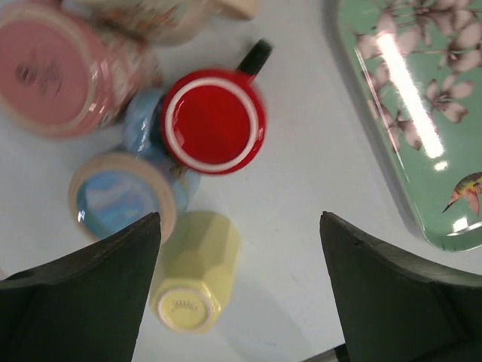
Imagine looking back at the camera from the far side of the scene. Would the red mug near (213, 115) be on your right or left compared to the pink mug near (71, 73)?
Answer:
Left
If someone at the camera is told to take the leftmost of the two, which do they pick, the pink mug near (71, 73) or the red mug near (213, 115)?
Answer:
The pink mug
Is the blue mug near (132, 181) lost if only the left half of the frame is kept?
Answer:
No
